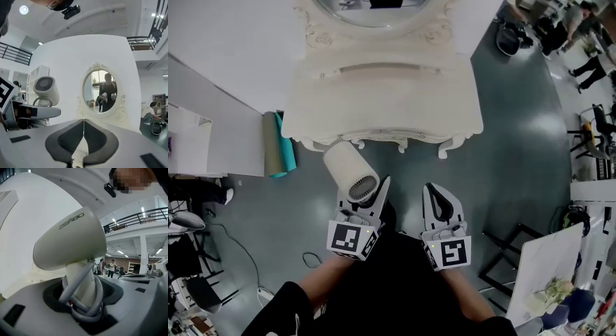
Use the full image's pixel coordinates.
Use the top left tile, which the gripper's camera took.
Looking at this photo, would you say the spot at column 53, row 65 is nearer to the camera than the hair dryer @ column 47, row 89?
No.
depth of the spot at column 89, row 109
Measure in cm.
Roughly 75.1 cm.
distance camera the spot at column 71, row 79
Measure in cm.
Roughly 97.1 cm.
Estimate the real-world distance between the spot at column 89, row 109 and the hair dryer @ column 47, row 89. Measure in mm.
Roughly 704 mm.
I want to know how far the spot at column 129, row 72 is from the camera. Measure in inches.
Roughly 23.9 in.
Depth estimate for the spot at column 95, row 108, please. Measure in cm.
Roughly 74.1 cm.
